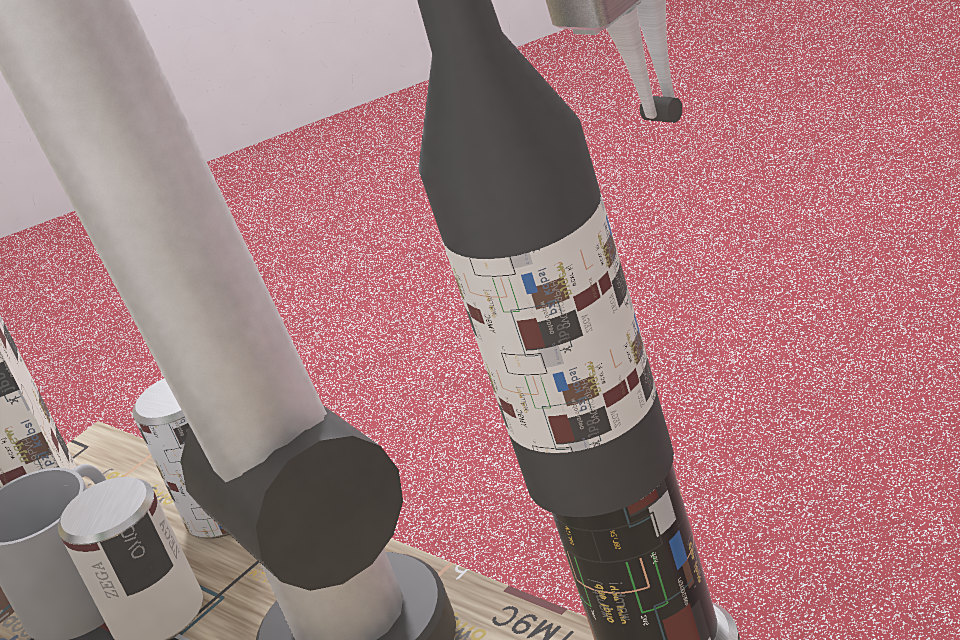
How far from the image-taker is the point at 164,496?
147.2 cm

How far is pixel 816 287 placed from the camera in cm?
297.4

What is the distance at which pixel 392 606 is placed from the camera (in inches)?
46.90

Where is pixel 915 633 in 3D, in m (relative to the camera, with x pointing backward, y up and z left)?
(-2.239, -0.400, -0.556)

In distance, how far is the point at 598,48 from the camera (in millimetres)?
4075

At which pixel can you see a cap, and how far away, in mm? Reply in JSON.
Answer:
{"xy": [665, 109], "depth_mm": 1219}

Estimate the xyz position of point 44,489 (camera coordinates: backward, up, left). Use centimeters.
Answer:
(-137.6, -13.3, 34.2)

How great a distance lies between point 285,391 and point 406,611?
20.5cm

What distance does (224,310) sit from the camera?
104.3 cm

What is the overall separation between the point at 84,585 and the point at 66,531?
8.0cm

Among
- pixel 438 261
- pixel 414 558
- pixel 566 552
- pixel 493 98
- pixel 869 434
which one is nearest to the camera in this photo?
pixel 493 98

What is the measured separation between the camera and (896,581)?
7.637ft

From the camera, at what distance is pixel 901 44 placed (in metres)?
3.650

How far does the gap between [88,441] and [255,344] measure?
1.874 feet

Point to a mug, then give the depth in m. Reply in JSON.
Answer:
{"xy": [44, 555], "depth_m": 1.302}

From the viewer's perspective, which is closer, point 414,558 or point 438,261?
point 414,558

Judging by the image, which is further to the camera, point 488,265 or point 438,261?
point 438,261

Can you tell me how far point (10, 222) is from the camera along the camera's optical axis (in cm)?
412.4

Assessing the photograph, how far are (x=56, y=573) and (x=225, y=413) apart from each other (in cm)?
31.5
